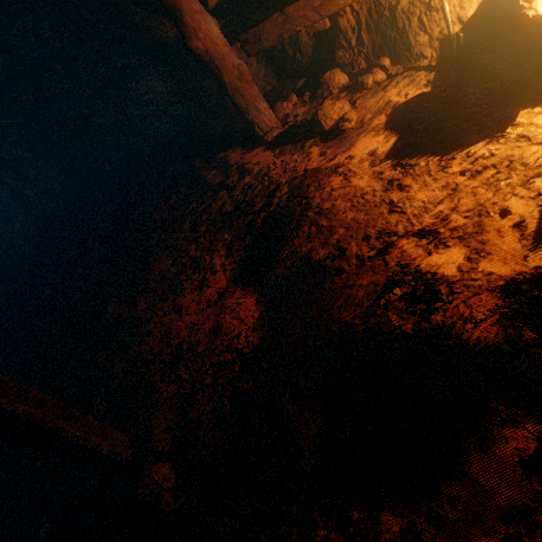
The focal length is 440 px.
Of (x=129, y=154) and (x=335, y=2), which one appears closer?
(x=335, y=2)

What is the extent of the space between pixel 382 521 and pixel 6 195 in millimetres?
10542

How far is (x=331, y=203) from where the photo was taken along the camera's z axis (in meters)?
3.63

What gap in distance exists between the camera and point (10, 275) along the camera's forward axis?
7651 millimetres

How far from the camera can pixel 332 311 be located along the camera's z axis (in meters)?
2.97

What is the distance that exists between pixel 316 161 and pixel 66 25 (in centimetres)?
411

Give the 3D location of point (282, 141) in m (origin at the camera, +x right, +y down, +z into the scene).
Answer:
(0.16, -1.50, 5.28)

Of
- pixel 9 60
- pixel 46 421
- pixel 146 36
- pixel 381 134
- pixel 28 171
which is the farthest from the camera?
pixel 28 171

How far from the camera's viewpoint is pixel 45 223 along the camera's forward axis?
27.0 feet

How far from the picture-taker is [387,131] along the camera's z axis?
3.87m

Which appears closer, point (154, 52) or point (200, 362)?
point (200, 362)

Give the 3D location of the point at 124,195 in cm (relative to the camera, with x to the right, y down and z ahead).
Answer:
(-217, -112, 694)

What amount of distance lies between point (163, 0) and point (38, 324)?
4.03m

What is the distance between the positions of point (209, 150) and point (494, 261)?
184 inches

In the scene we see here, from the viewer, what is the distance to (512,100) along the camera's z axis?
3.34m

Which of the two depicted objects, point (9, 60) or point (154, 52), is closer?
point (154, 52)

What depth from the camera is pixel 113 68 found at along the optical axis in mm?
6660

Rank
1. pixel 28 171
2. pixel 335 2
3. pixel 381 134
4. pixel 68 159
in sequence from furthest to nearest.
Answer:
1. pixel 28 171
2. pixel 68 159
3. pixel 335 2
4. pixel 381 134

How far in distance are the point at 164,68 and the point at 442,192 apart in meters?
4.93

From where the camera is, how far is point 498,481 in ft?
6.26

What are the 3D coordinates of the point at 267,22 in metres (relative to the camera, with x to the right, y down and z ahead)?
(-0.01, -2.51, 4.71)

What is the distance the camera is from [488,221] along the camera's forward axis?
2.68 m

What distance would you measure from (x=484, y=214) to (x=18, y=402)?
9.89 feet
